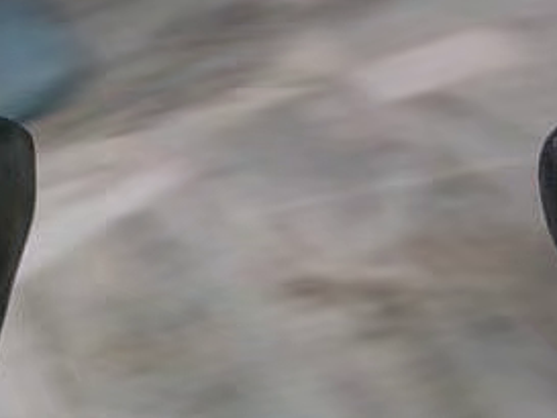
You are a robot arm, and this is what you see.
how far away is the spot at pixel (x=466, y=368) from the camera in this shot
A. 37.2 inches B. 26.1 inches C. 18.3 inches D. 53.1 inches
A. 37.2 inches
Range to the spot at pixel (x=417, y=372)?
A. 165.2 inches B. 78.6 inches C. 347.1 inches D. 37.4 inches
D. 37.4 inches
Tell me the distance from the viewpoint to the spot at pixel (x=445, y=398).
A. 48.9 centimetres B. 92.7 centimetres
B. 92.7 centimetres
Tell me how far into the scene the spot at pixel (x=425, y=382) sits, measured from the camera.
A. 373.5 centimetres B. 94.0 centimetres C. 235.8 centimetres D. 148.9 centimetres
B. 94.0 centimetres
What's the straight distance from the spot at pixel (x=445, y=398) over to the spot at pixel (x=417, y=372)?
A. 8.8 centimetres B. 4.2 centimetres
B. 4.2 centimetres
